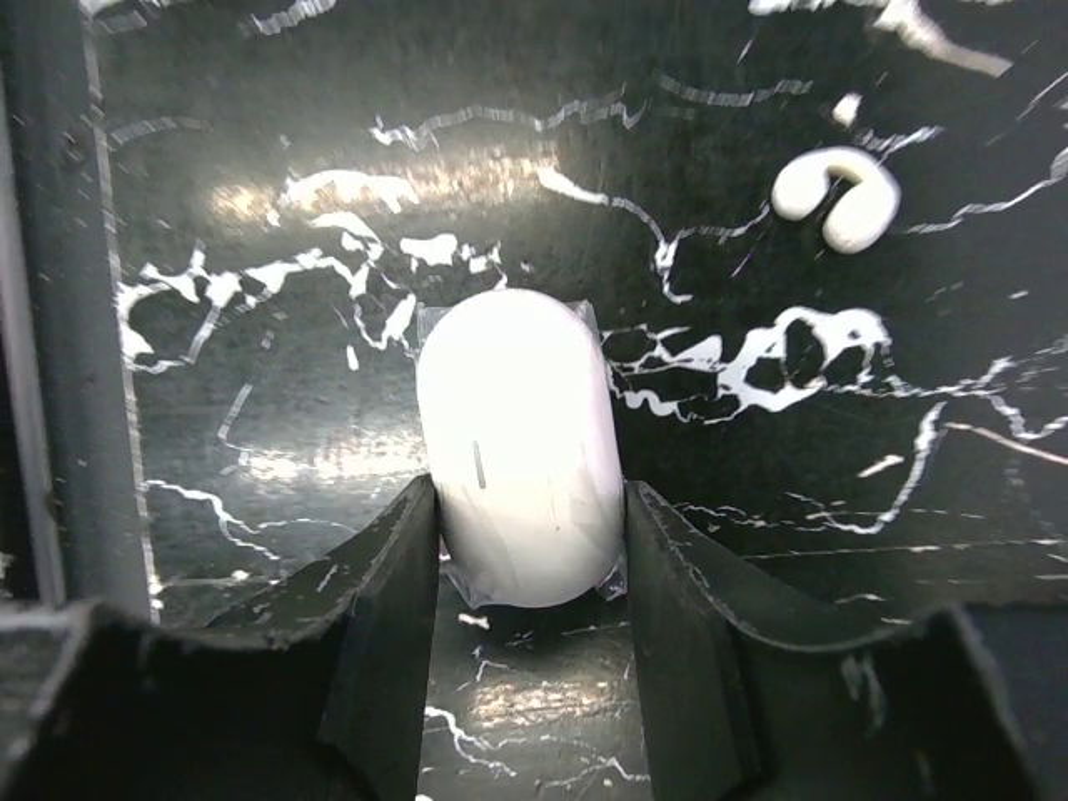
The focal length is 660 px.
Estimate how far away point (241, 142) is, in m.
0.172
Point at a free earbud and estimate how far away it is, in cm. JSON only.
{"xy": [865, 209], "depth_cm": 15.3}
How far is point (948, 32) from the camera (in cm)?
16.1
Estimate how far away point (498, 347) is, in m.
0.131
